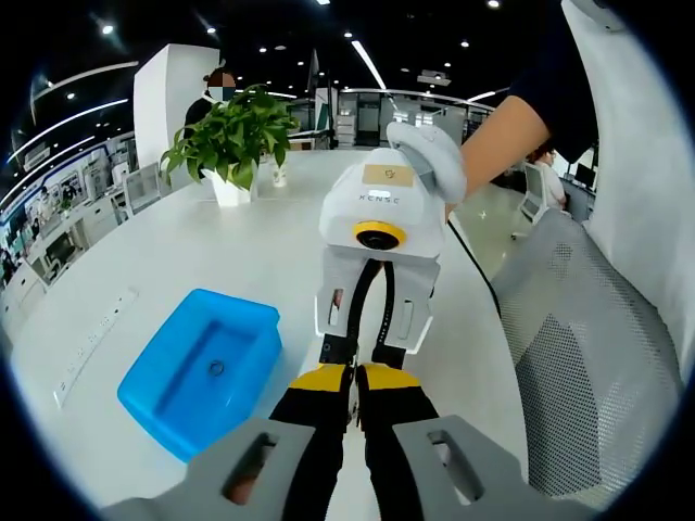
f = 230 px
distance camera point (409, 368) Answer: Estimated at 209 mm.
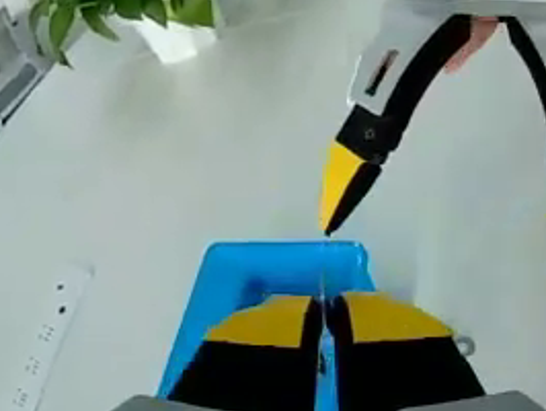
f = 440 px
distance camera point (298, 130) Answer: Estimated at 447 mm.
